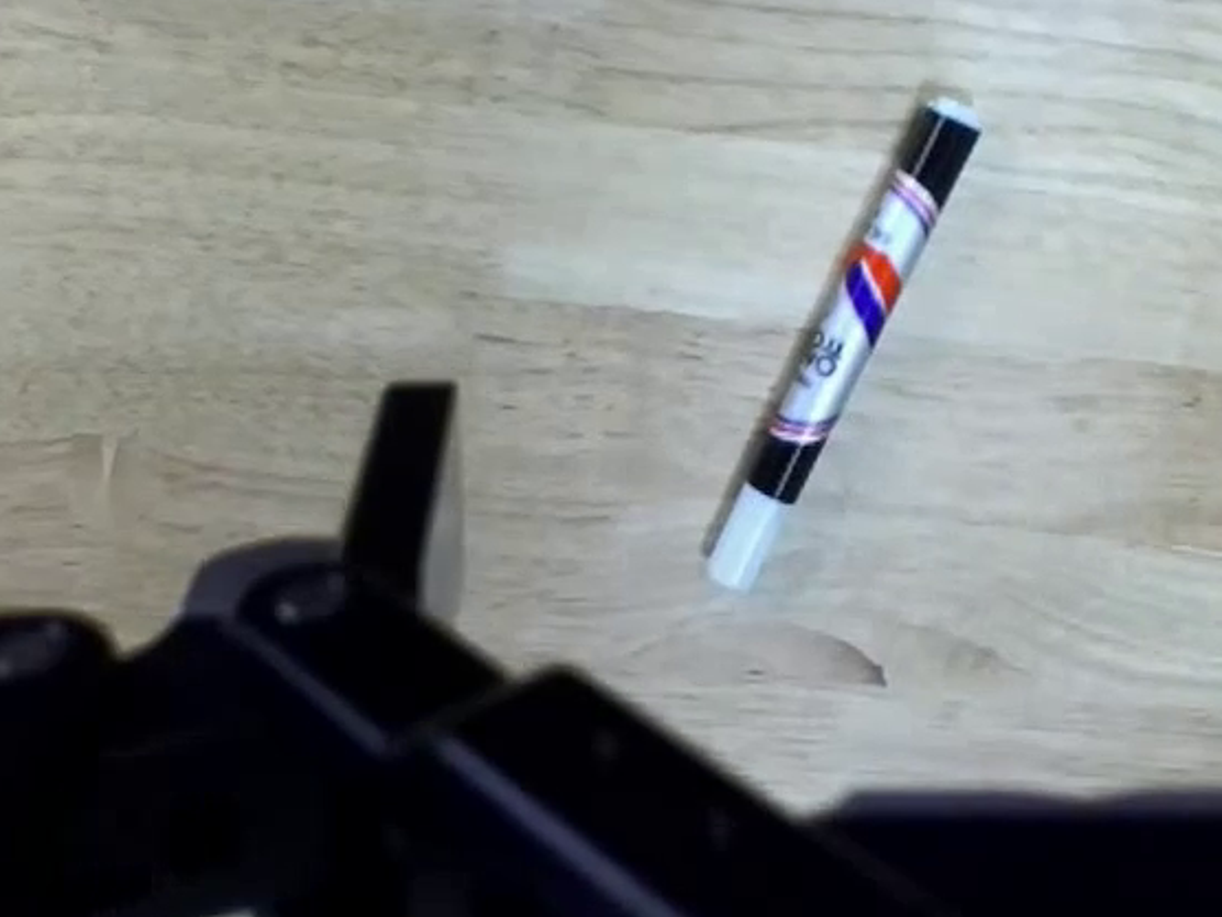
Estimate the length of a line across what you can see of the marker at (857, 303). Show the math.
Actual size ~ 14.5 cm
Opposite edges: (718, 583), (959, 101)
Apparent size = sqrt((959 - 718)**2 + (583 - 101)**2) = 539 px
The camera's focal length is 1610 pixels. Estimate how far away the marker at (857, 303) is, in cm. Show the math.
Distance = focal length * actual size / apparent size = 1610 * 14.5 / 539 = 43.3 cm
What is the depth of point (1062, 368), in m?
0.449
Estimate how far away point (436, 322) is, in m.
0.441
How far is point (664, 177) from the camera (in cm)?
43.7
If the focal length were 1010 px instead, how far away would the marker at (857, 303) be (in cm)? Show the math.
Distance = focal length * actual size / apparent size = 1010 * 14.5 / 539 = 27.2 cm
